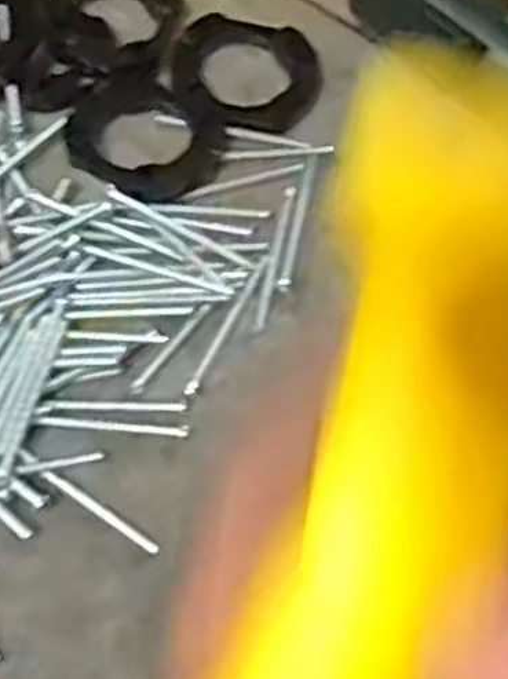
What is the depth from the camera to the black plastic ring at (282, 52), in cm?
39.5
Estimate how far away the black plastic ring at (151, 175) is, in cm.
37.5
